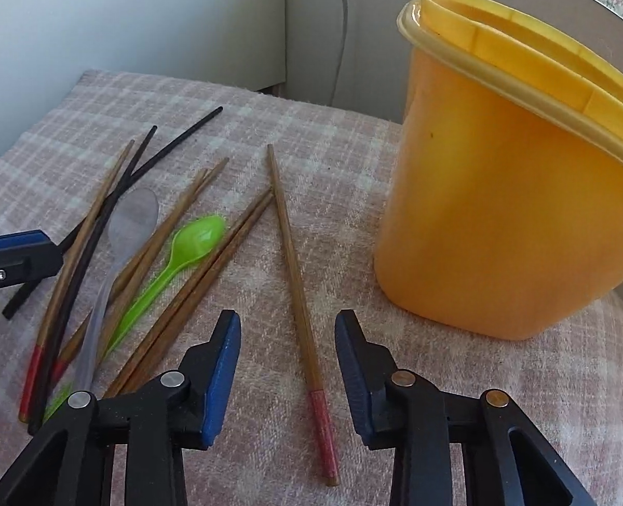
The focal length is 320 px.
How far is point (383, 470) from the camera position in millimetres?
119

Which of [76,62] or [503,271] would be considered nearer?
[503,271]

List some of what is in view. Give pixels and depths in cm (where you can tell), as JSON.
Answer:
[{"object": "yellow container", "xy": [518, 203], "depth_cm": 7.7}, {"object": "green spoon", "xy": [175, 265], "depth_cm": 16.7}, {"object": "clear spoon", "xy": [123, 234]}]

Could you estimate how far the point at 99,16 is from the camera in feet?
0.821

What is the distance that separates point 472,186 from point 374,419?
0.226 feet

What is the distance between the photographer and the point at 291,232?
187mm

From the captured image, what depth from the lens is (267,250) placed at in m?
0.180

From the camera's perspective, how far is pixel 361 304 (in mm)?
166

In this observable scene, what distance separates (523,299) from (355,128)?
19.0cm

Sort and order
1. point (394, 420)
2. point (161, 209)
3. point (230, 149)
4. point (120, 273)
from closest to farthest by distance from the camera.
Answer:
point (394, 420)
point (120, 273)
point (161, 209)
point (230, 149)

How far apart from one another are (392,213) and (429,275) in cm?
3.1

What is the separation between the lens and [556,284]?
0.321 ft

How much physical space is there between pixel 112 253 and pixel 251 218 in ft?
0.297

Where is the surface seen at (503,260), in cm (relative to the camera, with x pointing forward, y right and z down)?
(9.9, 6.8, 0.3)

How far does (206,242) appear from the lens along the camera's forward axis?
175 millimetres

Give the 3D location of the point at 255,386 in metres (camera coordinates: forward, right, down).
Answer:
(0.139, -0.025, 0.063)

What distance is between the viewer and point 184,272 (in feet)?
0.551

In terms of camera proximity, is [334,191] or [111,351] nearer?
[111,351]
